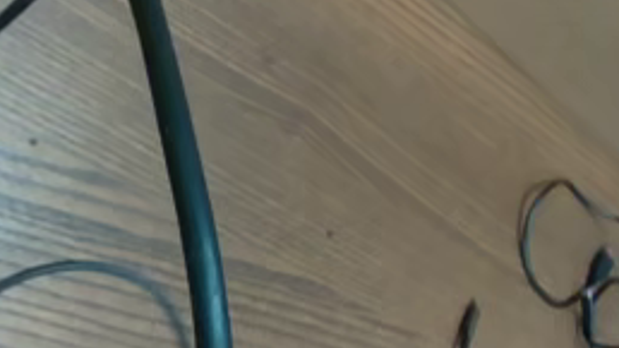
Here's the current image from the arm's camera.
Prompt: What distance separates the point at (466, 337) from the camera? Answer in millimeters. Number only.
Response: 608

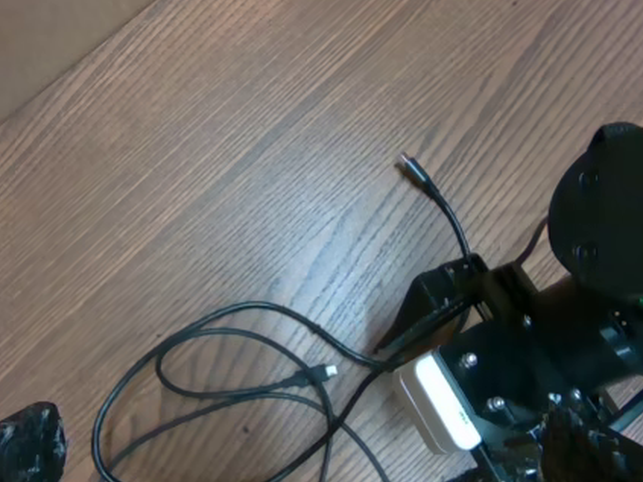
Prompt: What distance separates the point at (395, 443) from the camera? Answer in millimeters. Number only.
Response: 361

